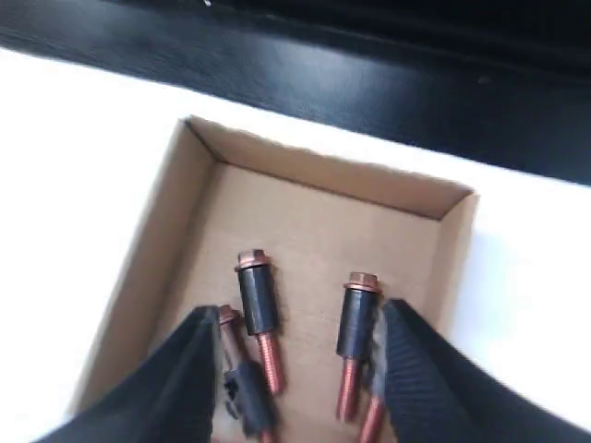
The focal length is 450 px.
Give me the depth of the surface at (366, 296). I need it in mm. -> Close to 174 mm.
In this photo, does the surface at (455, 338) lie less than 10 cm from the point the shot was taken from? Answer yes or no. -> No.
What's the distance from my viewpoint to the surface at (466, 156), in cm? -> About 19.6 cm.
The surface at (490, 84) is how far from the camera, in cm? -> That's 20.4 cm.
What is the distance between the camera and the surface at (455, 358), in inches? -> The depth is 3.4 in.
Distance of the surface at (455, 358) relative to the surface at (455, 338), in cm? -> That's roughly 10.9 cm.
